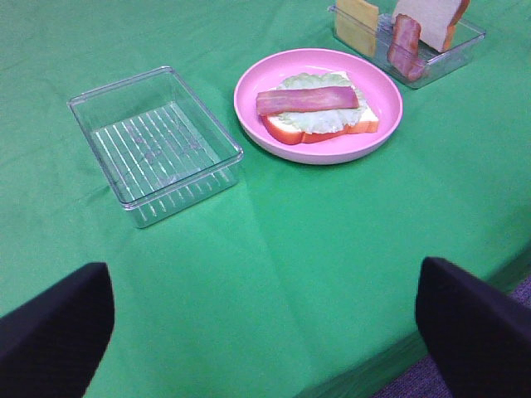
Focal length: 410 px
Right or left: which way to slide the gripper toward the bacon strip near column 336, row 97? Easy: right.
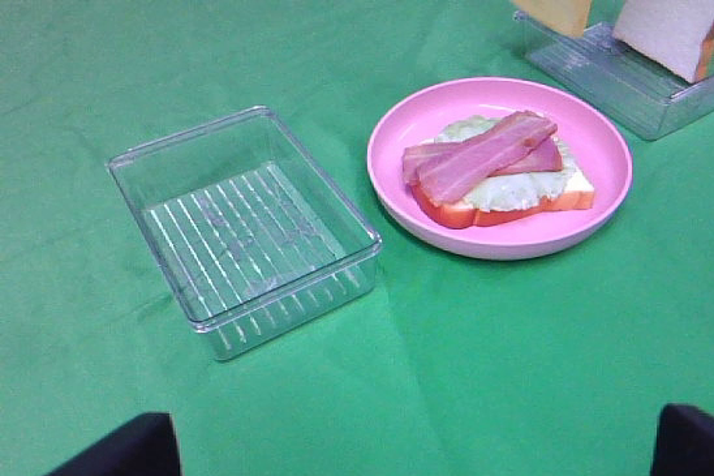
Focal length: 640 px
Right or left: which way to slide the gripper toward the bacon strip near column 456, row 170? Easy: right.
